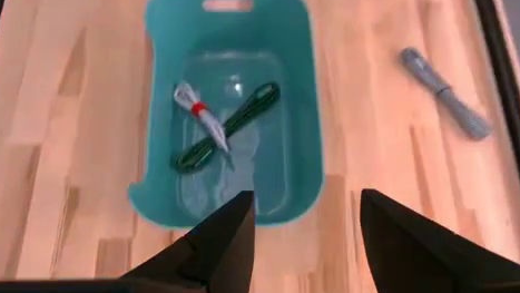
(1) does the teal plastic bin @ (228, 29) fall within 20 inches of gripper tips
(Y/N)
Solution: Y
